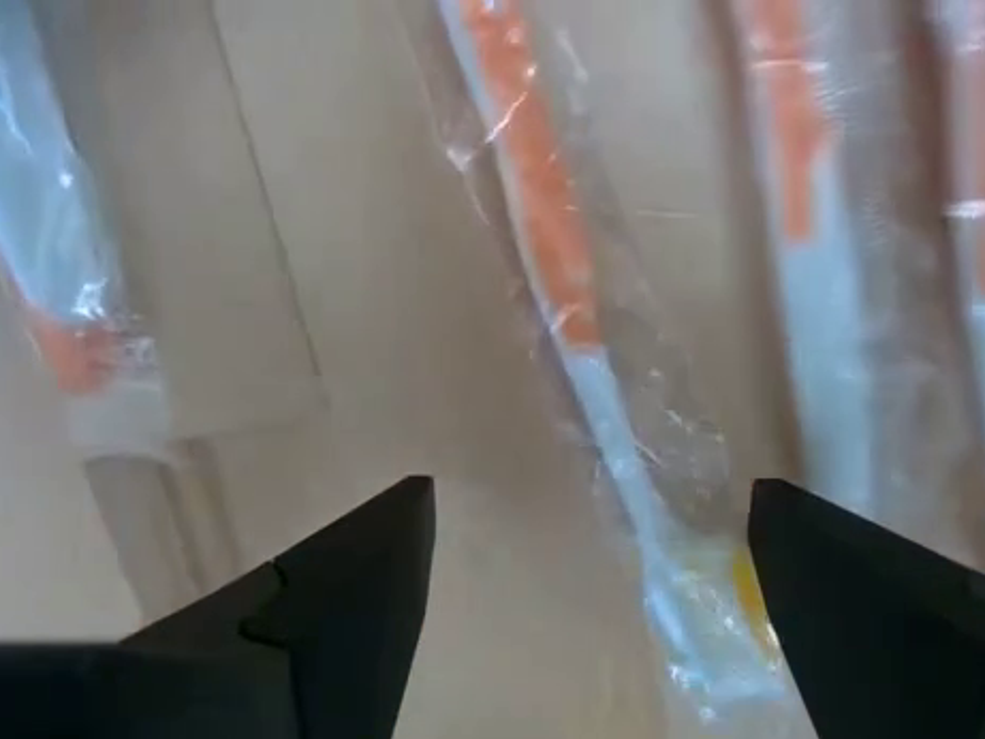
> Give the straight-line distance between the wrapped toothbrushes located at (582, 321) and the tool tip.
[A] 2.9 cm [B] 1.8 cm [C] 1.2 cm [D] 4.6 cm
[A]
